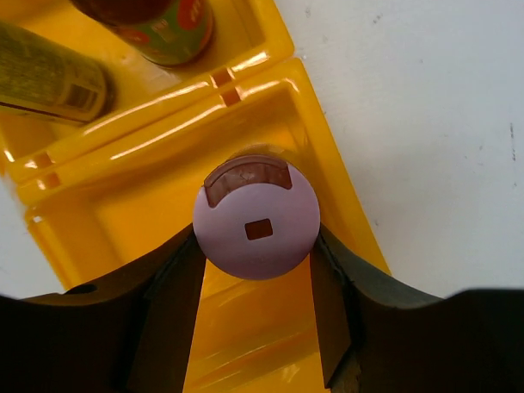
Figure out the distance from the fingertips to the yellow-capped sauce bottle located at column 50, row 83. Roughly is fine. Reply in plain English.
Straight-line range from the fingertips to the yellow-capped sauce bottle located at column 50, row 83: 12cm.

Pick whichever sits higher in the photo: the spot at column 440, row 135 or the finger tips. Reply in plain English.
The spot at column 440, row 135 is higher in the photo.

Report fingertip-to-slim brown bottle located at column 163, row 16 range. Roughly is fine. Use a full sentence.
The gap from the gripper tips to the slim brown bottle located at column 163, row 16 is around 10cm.

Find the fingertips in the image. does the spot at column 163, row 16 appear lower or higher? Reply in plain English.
In the image, the spot at column 163, row 16 appears higher than the fingertips.

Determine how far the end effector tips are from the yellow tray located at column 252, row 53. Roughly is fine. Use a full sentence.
The gap from the gripper tips to the yellow tray located at column 252, row 53 is around 8cm.

